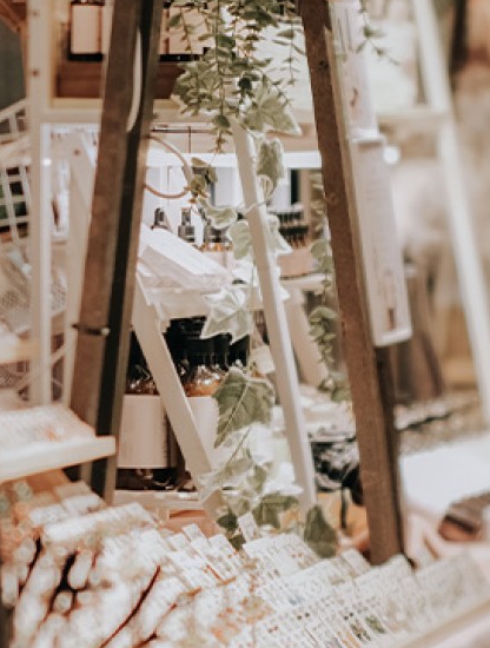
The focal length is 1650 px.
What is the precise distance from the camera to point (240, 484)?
2.47m

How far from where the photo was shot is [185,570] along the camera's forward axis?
7.29 ft

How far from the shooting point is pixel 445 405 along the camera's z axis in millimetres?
3757

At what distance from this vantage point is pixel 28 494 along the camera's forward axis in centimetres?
230

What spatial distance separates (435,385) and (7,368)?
1621mm

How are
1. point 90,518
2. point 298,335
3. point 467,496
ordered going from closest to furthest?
point 90,518, point 298,335, point 467,496

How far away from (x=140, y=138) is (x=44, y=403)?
0.41 m

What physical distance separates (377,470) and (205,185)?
521mm

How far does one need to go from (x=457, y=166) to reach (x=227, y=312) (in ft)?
4.68

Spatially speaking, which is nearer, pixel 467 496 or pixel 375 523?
pixel 375 523

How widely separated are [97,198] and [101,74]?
23 centimetres

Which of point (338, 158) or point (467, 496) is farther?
point (467, 496)

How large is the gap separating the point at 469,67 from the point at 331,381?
5.97 feet

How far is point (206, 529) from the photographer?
7.89 ft

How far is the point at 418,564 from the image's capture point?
270cm

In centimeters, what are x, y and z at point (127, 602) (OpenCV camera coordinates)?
(-15, 36, 210)

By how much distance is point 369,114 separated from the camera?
2710mm

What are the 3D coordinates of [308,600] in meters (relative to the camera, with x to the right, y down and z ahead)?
(0.09, 0.39, 2.34)

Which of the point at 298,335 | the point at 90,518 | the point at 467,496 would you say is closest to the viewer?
the point at 90,518

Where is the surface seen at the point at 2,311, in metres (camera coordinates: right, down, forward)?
(-0.35, -0.02, 2.38)

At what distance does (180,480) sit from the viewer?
2.46 m

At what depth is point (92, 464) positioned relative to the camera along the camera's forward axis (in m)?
2.41
